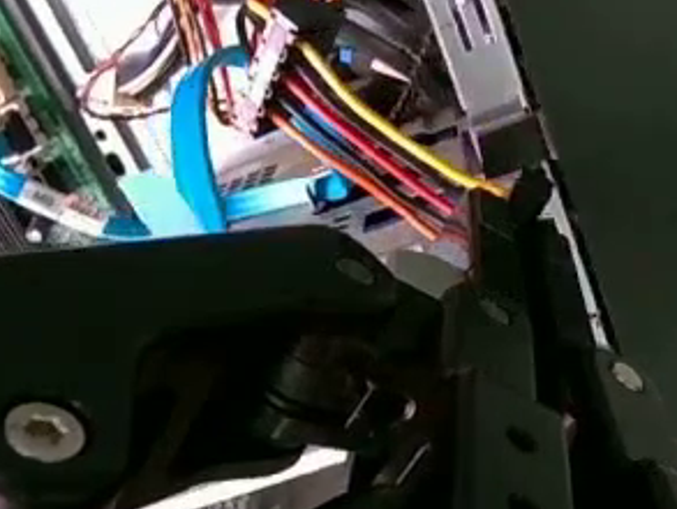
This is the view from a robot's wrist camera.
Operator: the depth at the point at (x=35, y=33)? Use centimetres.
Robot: approx. 33.0 centimetres
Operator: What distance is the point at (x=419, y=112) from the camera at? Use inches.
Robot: approx. 10.9 inches
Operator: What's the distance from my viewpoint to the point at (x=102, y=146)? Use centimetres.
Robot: approx. 34.6 centimetres
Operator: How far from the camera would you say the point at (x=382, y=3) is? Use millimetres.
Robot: approx. 256 millimetres
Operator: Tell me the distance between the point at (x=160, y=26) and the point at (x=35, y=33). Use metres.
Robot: approx. 0.056 metres
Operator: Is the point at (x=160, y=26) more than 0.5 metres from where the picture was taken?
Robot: nope
